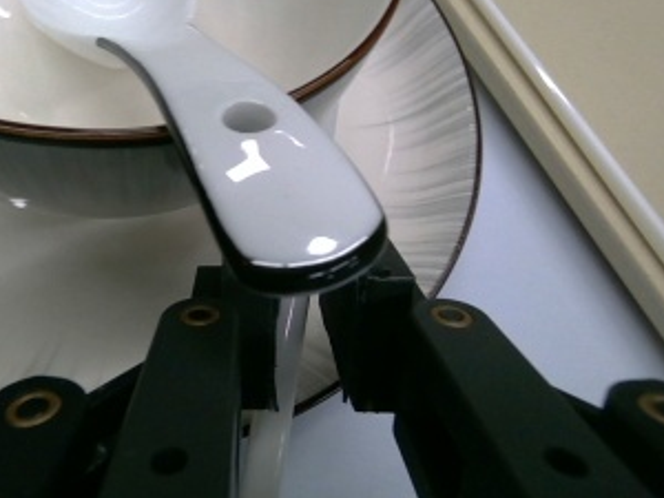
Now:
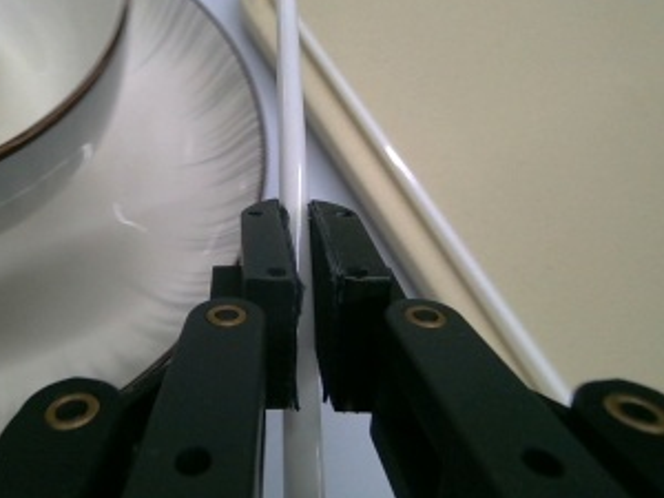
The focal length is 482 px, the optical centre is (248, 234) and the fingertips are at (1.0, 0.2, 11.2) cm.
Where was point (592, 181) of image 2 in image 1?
out of view
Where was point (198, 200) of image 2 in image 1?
[386, 163]
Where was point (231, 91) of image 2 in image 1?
[429, 41]
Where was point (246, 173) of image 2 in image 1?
[453, 135]
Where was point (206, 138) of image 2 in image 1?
[395, 94]
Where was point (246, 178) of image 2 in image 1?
[453, 140]
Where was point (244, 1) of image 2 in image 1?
out of view
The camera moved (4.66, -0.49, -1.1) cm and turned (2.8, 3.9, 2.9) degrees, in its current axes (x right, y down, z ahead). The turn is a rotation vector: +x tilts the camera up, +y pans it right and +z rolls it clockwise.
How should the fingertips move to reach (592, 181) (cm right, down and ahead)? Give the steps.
Match in image 1: out of view, so can't triangulate
Estimated depth: about 21.3 cm
Right of the camera: about 15.4 cm
Down from the camera: about -2.4 cm
From the fingertips = (right, down, depth) - fingertips = (15.4, -2.4, 21.3) - (1.0, 0.2, 11.2) = (14.4, -2.6, 10.1) cm
Between the fingers? no
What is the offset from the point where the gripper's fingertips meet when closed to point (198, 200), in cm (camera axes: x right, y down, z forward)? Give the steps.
Match in image 1: (386, 163)
Lens distortion: small
With the camera's turn undone = (386, 163) rotated by (-2.8, -3.9, -2.9) degrees = (347, 182)
Parallax in x = 347 - 198 = 149 px
Pixels from centre = 347 - 248 = 99 px
Depth = (focal length * move right - pixels from centre * move ahead) / parallax = (482 * 4.66 - 99 * (-1.1)) / 149 = (2246.12 - (-108.9)) / 149 = 2355.02 / 149 = 15.8 cm
Right of the camera = (x - centre x) * depth / focal length = (198 - 248) * 15.8 / 482 = -1.6 cm
Down from the camera = (y - centre y) * depth / focal length = (200 - 234) * 15.8 / 482 = -1.1 cm
From the fingertips = (right, down, depth) - fingertips = (-1.6, -1.1, 15.8) - (1.0, 0.2, 11.2) = (-2.6, -1.3, 4.6) cm
Between the fingers? no
